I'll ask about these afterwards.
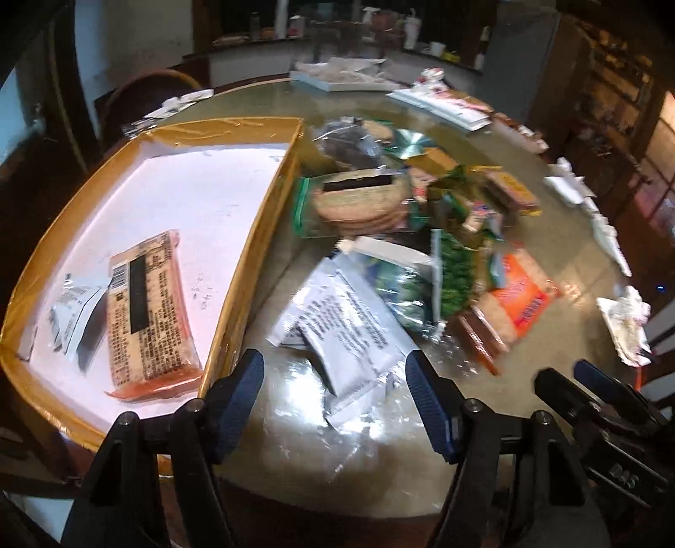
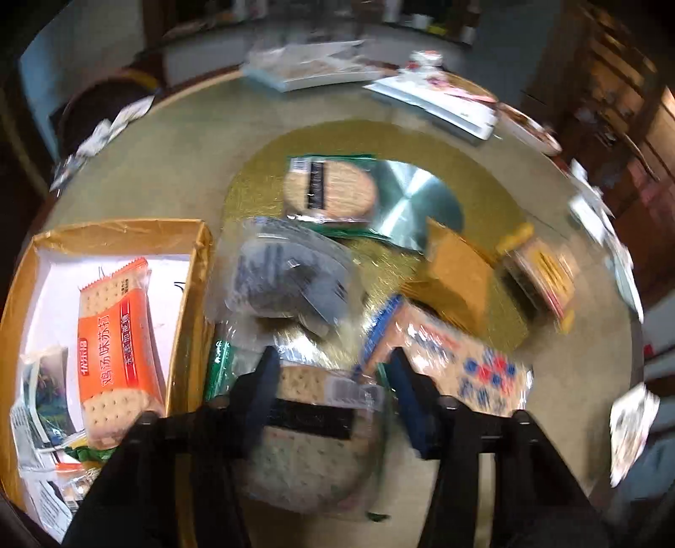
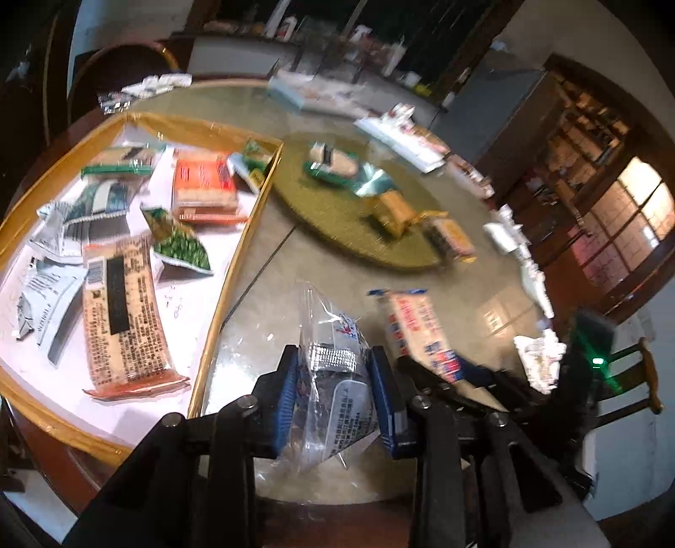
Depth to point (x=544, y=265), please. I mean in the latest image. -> It's 114.9 centimeters away.
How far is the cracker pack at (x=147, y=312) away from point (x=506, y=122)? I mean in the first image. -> Estimated: 91.5 centimeters.
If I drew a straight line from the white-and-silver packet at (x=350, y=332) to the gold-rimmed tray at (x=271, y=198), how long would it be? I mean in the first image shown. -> They're about 10.3 centimeters apart.
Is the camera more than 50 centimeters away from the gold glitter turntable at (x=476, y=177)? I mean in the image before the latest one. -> No.
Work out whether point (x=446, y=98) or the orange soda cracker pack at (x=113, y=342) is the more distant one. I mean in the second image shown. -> Point (x=446, y=98) lies farther out.
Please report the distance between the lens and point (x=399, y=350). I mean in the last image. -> The depth is 20.8 centimeters.
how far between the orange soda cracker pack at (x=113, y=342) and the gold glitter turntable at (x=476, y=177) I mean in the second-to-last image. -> Close to 38.6 centimeters.
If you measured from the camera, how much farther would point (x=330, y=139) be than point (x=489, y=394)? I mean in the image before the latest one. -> About 14.8 centimeters further away.
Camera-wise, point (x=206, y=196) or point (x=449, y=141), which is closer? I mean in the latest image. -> Closer: point (x=206, y=196)
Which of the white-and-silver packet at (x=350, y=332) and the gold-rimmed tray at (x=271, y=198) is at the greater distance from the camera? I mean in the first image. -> The farther one is the gold-rimmed tray.
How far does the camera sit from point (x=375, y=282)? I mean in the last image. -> I'd estimate 30.6 centimeters.
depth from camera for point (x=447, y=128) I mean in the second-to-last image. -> It's 34.7 centimeters away.
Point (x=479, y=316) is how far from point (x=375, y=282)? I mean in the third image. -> That's roughly 19.3 centimeters.
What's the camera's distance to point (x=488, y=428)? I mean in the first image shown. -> The depth is 5.9 centimeters.
